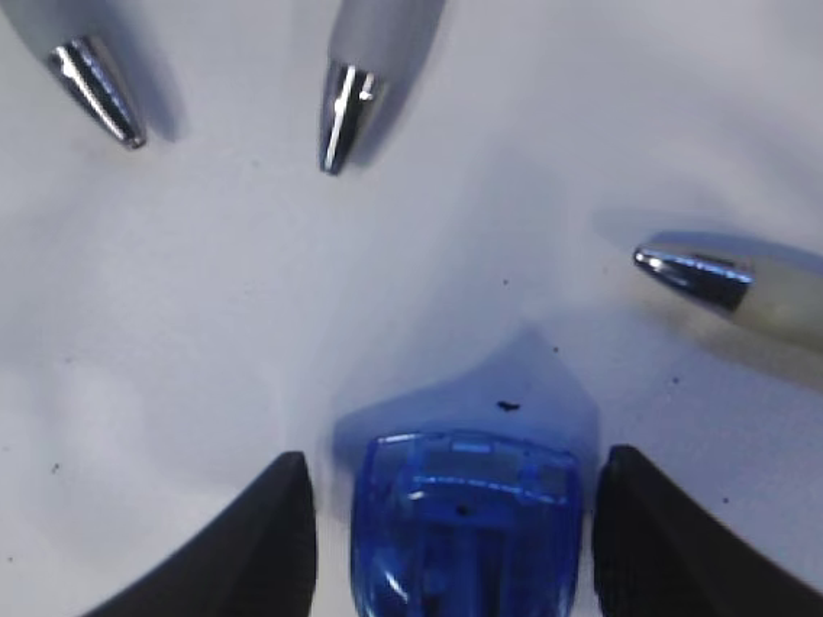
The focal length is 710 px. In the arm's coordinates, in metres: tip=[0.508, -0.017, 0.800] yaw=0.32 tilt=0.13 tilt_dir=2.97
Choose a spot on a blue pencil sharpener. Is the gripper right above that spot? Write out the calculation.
Blue pencil sharpener: pixel (468, 556)
Where the gripper would land: (449, 469)
Error right in the image ≈ 0.004 m
Error up in the image ≈ -0.009 m
Image right, in the arm's axes = (cos(yaw), sin(yaw)) = (cos(0.32), sin(0.32)) = (0.949, 0.315)
Image up, in the arm's axes = (-sin(yaw), cos(yaw)) = (-0.315, 0.949)
Move = error right × image right + error up × image up = 0.004 × (0.949, 0.315) + (-0.009) × (-0.315, 0.949) = (0.007, -0.007) m
Goal = tip + move = (0.508, -0.017) + (0.007, -0.007) = (0.515, -0.024) m
Length of the move = √(0.007² + (-0.007)²) = 0.010 m
Lined up (within 0.02 m)? 0.010 < 0.02, so yes
